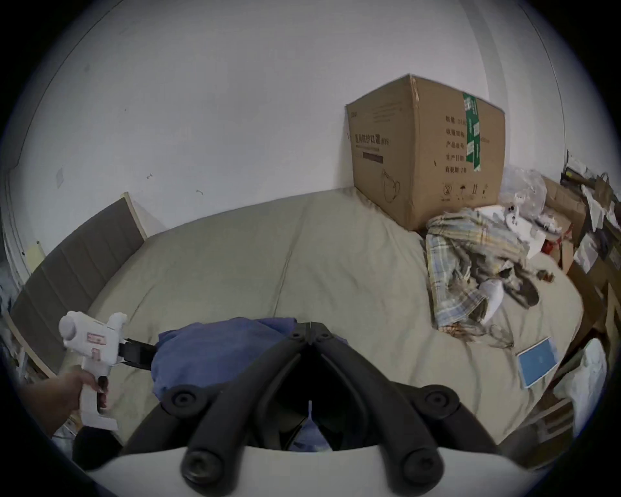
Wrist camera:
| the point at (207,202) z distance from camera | 1025 mm |
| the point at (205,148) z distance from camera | 852 mm |
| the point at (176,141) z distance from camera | 783 mm |
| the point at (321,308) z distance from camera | 367 mm |
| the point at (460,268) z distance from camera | 354 mm |
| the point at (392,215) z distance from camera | 668 mm |
